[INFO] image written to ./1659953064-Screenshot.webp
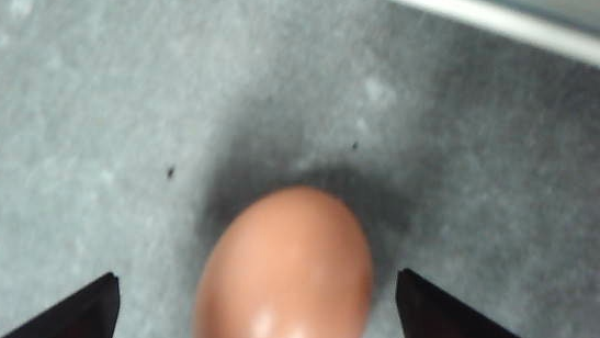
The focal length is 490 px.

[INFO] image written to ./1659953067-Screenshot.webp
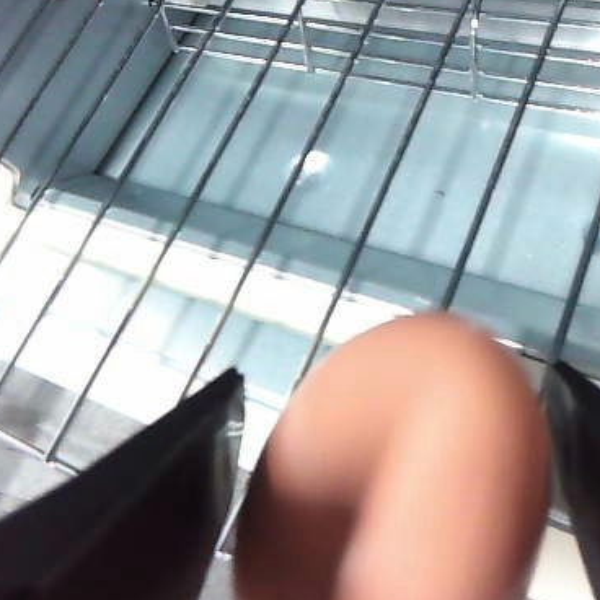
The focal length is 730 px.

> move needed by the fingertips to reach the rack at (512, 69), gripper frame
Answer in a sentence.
That's 3.8 cm right, 2.9 cm up and 13.5 cm forward.
